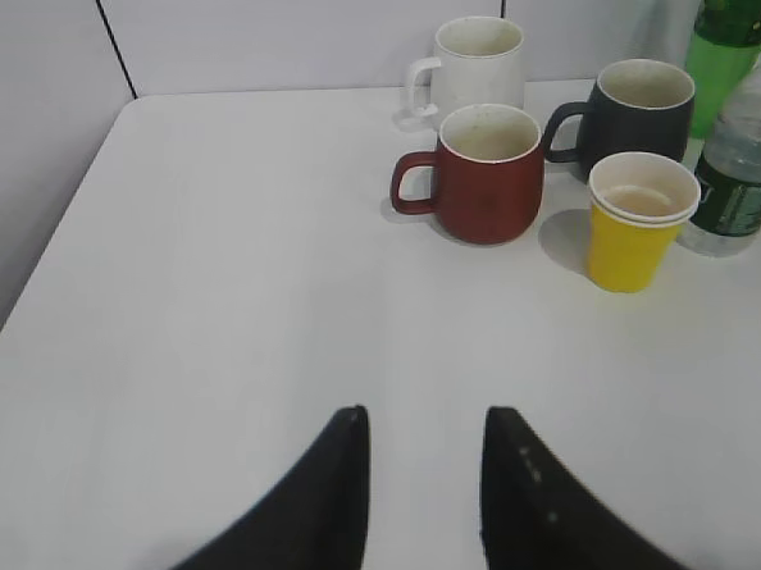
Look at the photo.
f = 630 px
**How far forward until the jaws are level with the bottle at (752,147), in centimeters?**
approximately 33.5 centimeters

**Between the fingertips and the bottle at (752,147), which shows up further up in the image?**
the bottle at (752,147)

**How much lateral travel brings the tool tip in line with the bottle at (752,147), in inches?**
right by 8.9 inches

